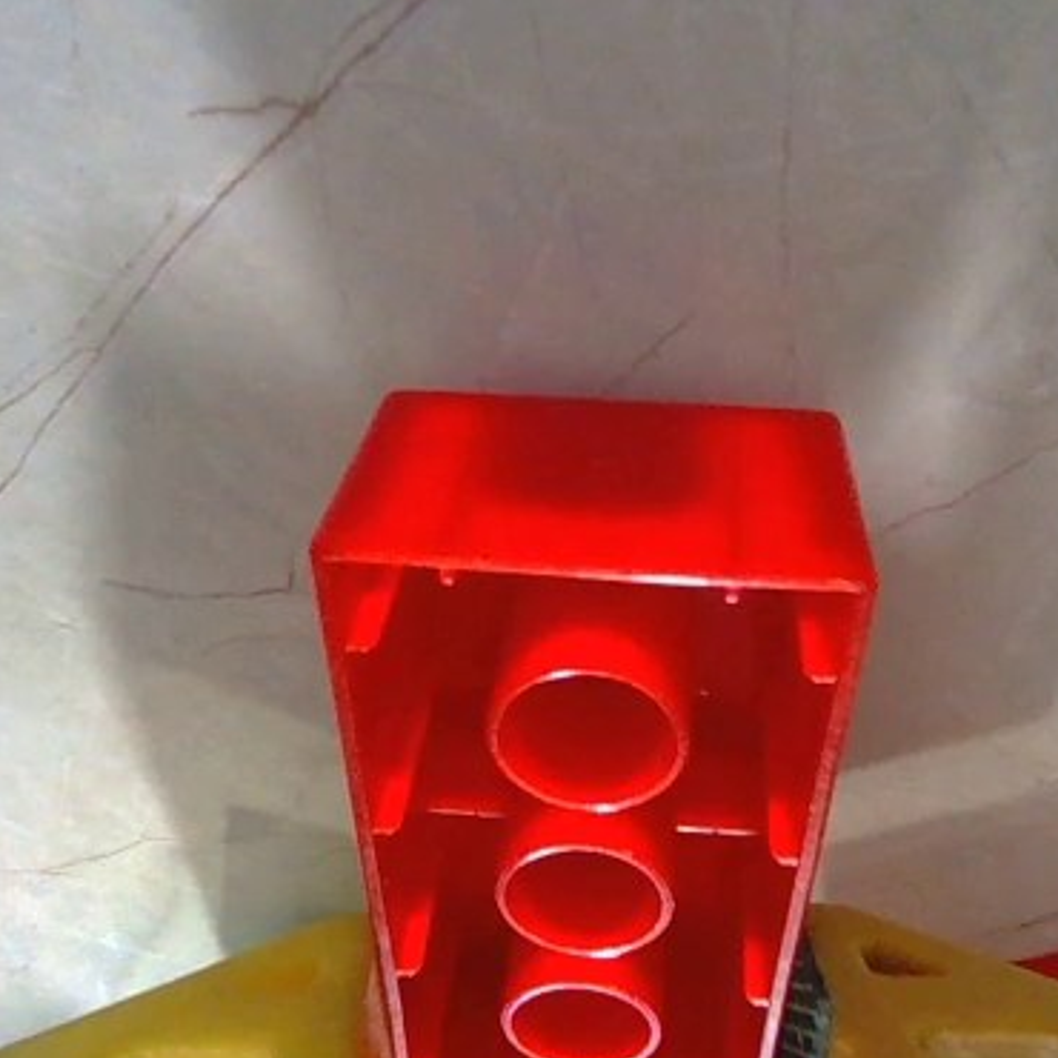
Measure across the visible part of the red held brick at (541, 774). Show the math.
True span: about 2.8 cm
Opposite edges: (349, 766), (829, 788)
Span in pixels = sqrt((829 - 349)^2 + (788 - 766)^2) = 481 px
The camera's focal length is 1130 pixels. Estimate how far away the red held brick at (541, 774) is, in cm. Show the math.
Distance = focal length * true span / span in pixels = 1130 * 2.8 / 481 = 6.6 cm
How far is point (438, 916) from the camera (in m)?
0.085
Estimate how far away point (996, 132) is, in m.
0.070
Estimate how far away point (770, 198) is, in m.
0.073
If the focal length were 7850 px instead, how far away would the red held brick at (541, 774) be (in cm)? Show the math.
Distance = focal length * true span / span in pixels = 7850 * 2.8 / 481 = 45.7 cm
